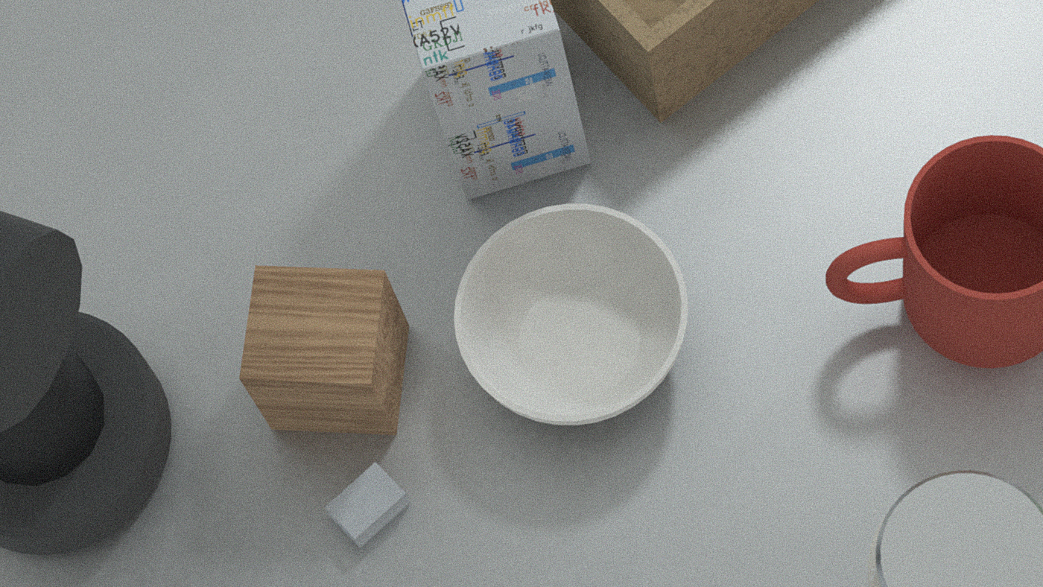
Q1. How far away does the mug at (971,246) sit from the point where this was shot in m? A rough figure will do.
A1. 1.2 m.

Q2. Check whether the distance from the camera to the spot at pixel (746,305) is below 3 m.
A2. Yes.

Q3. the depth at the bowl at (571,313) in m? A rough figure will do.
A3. 1.3 m.

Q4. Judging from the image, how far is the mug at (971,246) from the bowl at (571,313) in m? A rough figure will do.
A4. 0.2 m.

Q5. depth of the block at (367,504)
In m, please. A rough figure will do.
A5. 1.2 m.

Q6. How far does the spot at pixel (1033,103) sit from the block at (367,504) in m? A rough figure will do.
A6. 0.4 m.

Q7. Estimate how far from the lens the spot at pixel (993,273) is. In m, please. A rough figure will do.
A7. 1.2 m.

